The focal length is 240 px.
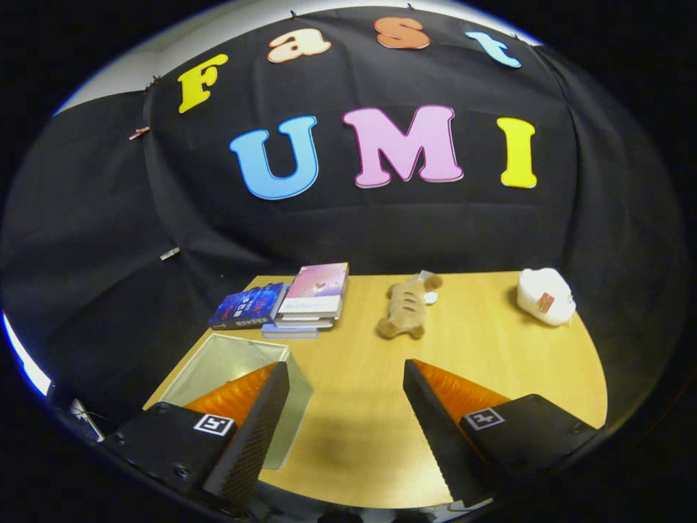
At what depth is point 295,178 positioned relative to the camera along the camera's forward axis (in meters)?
0.796

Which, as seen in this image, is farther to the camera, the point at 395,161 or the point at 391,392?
the point at 395,161

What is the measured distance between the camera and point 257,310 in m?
0.653

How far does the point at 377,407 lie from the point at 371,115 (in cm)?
90.4

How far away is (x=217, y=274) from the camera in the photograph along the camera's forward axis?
1.098 metres

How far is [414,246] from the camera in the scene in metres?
0.852

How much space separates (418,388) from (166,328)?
110.9 centimetres

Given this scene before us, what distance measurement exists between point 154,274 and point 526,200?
5.167ft

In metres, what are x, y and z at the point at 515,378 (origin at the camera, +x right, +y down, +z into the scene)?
(0.354, 0.276, 0.349)

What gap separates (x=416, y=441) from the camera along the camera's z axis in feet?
0.943

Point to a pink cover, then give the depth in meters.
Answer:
(315, 290), 0.660 meters

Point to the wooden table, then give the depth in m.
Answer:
(493,363), 0.407 m

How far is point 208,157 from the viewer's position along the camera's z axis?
0.783m

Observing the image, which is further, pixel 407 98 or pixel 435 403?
pixel 407 98

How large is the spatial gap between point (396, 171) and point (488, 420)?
0.787 m

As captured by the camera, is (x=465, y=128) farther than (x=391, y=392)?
Yes

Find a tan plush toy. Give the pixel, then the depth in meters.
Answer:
(406, 309), 0.568 meters

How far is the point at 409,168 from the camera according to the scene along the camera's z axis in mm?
709

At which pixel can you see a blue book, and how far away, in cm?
(250, 305), 69.5 cm

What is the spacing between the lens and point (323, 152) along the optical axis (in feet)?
2.388

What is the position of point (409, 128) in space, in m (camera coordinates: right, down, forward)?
(0.195, -0.489, 0.635)
